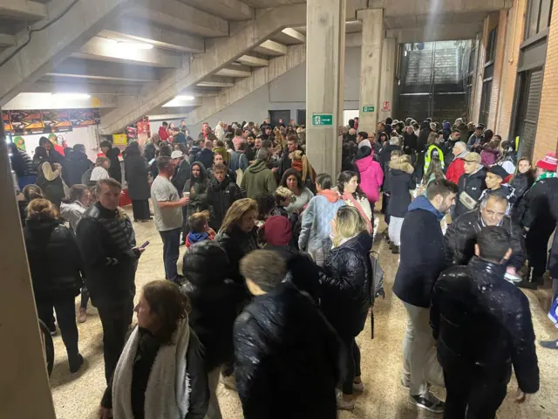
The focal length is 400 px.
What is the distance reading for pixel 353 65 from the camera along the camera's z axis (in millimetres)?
20312

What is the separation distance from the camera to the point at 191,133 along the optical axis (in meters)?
22.6

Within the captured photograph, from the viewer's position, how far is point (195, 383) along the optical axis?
6.90 feet

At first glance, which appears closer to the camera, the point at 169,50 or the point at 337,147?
the point at 337,147

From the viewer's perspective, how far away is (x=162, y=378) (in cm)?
203

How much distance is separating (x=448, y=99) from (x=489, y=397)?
22236 mm

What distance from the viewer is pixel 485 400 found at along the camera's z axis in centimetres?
234

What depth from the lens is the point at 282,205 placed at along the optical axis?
15.4 ft

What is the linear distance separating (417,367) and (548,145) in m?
5.37

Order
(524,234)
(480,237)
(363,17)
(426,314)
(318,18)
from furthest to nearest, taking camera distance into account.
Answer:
1. (363,17)
2. (318,18)
3. (524,234)
4. (426,314)
5. (480,237)

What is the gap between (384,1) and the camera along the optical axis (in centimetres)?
1171

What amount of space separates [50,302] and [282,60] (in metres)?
19.1

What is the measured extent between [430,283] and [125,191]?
334 inches

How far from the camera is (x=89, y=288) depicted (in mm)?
3268

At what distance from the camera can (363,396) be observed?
134 inches

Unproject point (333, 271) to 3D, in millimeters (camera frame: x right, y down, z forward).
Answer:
(378, 433, 2748)

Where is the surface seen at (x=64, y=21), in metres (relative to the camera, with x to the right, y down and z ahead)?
(-4.26, -3.72, 7.85)

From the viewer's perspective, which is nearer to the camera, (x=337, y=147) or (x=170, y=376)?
(x=170, y=376)

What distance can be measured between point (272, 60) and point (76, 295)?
62.4 ft

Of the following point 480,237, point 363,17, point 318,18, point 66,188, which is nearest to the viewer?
point 480,237

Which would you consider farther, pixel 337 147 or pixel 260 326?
pixel 337 147

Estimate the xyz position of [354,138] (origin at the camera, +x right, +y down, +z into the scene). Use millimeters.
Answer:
(2038, -1921, 10703)

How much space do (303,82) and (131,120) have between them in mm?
9382
